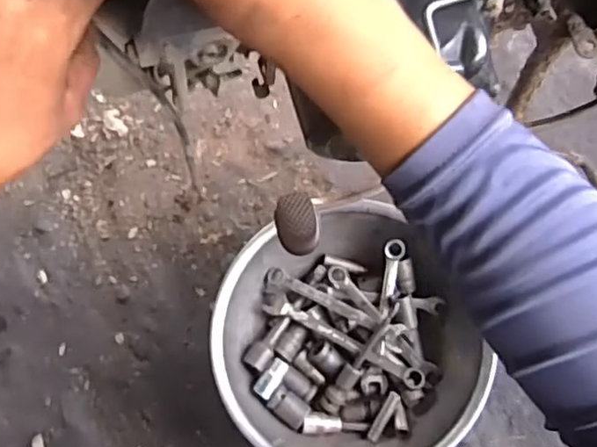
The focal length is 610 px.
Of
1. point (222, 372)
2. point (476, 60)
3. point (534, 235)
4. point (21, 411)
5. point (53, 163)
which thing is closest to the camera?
point (534, 235)

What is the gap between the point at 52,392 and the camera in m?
0.681

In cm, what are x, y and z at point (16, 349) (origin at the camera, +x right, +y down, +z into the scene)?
(-30.9, 13.8, 69.6)

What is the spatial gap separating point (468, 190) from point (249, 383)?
0.429m

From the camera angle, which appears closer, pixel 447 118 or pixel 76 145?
pixel 447 118

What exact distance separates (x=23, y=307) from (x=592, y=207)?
63.2 centimetres

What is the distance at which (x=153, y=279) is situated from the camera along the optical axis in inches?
27.64

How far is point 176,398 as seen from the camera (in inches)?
26.41

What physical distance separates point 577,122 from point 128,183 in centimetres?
53.9

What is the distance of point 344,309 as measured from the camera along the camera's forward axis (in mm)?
638

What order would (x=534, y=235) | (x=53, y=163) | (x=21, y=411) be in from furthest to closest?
(x=53, y=163) > (x=21, y=411) > (x=534, y=235)

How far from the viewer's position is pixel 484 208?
0.244 m

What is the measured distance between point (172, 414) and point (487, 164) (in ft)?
1.721

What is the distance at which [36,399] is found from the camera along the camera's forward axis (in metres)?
0.679

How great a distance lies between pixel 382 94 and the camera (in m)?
0.243

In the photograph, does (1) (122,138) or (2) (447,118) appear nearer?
(2) (447,118)

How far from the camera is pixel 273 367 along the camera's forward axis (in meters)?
0.625

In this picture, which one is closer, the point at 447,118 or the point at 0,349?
the point at 447,118

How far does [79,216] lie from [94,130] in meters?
0.105

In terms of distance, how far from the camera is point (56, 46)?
26.9cm

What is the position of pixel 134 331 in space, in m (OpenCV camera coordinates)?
(-0.180, 0.118, 0.690)

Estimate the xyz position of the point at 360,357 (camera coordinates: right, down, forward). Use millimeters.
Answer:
(64, 137, 634)

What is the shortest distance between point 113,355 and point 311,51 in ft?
1.735
